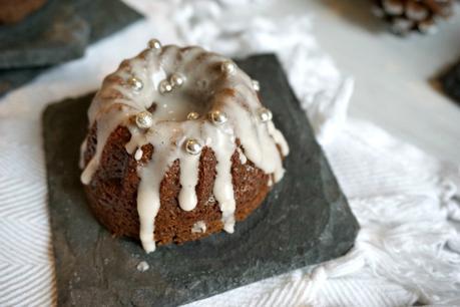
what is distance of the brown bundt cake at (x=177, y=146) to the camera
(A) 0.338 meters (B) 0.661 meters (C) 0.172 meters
(A)
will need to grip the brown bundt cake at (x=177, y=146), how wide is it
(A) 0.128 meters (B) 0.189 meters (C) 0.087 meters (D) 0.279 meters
(C)
